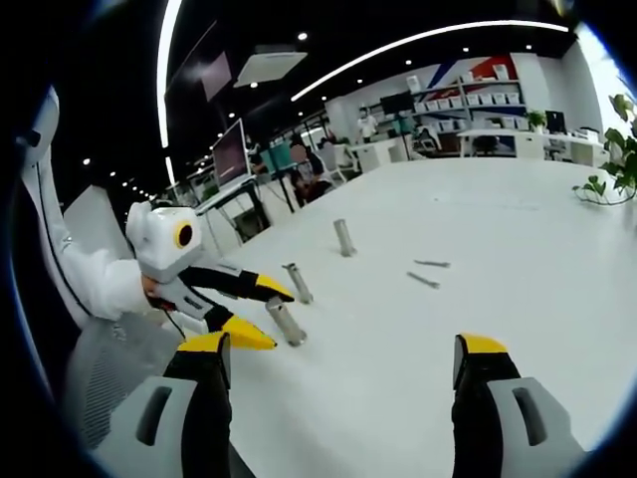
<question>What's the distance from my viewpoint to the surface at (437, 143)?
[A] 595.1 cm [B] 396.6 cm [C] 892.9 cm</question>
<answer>B</answer>
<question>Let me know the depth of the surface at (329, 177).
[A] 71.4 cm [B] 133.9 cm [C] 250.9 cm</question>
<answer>C</answer>
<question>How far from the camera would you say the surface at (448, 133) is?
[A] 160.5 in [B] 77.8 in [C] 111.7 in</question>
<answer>A</answer>
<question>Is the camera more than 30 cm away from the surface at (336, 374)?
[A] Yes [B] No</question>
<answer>B</answer>
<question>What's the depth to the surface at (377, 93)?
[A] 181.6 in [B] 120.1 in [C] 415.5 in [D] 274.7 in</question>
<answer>A</answer>
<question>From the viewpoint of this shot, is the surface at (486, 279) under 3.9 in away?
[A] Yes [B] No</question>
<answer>B</answer>
